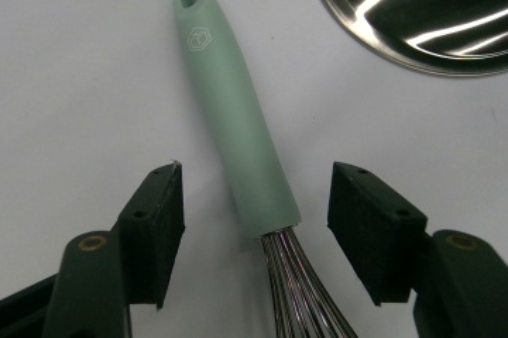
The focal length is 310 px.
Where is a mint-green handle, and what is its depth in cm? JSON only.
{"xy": [265, 203], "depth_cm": 11.1}
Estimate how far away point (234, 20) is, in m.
0.152
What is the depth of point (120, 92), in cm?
14.5
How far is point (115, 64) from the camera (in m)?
0.147
